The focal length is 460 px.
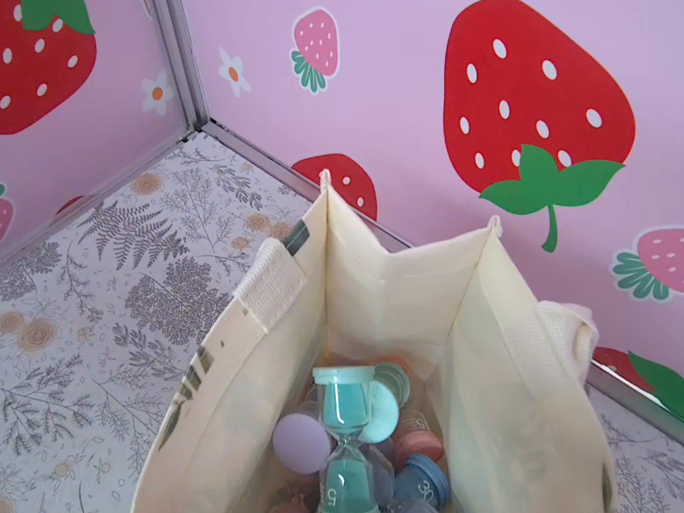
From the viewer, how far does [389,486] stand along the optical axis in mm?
325

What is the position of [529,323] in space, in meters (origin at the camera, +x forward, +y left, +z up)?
(0.238, -0.096, -0.033)

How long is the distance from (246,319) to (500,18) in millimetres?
313

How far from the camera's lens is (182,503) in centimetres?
21.5

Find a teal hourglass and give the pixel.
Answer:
[346,462]

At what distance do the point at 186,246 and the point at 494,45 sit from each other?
0.403 meters

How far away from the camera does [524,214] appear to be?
1.561ft

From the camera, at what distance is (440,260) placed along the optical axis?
0.854 ft

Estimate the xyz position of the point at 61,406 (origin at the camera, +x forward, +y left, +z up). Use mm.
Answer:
(453, 292, -146)

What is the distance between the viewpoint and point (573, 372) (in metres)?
0.217

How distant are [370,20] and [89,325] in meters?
0.431

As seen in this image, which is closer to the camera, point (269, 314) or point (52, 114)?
point (269, 314)

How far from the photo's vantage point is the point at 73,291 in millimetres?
539

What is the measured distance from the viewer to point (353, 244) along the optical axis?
10.57 inches

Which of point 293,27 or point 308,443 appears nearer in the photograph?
point 308,443

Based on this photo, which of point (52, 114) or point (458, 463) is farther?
point (52, 114)

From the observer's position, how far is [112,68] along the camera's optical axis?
63.5 cm

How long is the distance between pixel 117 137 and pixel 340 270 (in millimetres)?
536
